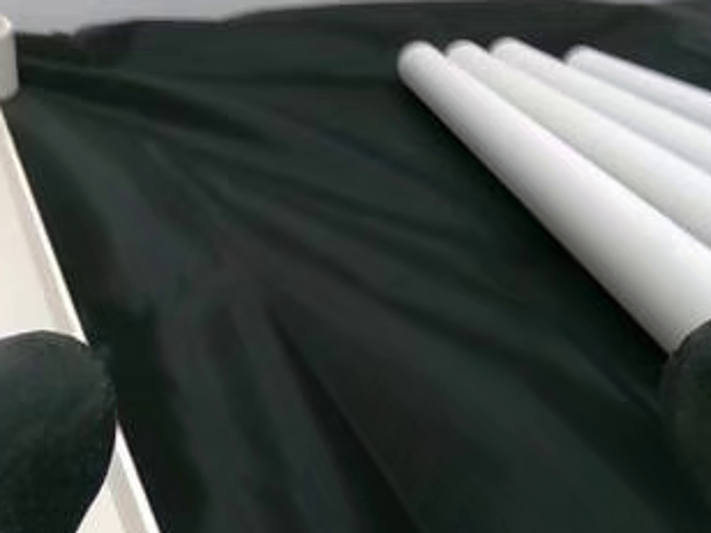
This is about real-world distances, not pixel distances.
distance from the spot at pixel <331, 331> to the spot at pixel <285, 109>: 21.6cm
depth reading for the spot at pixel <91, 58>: 54.5cm
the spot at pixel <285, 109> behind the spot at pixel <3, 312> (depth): 20.9cm
